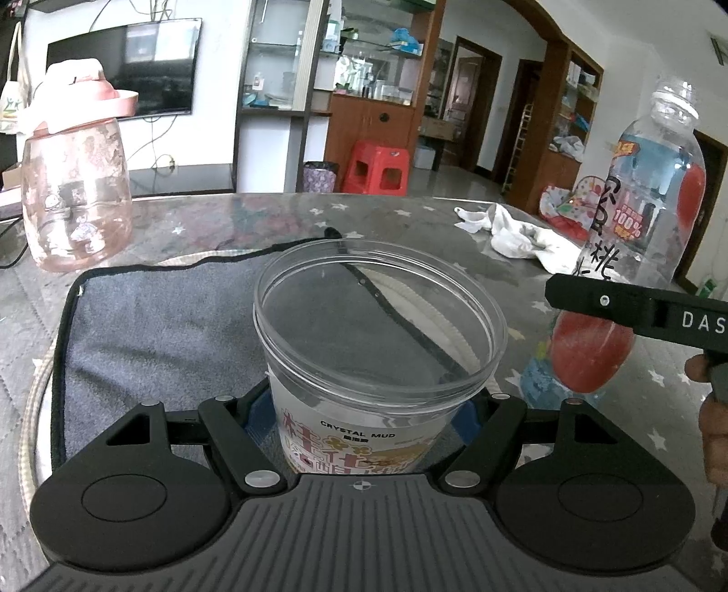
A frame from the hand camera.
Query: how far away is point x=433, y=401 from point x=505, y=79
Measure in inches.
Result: around 200.1 inches
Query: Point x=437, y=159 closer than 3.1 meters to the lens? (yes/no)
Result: no
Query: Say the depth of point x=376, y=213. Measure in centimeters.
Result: around 43.5 centimeters
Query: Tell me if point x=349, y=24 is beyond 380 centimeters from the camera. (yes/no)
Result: no
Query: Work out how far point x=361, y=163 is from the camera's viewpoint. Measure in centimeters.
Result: around 212.2 centimeters
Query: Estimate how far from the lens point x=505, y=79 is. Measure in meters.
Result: around 3.642 meters
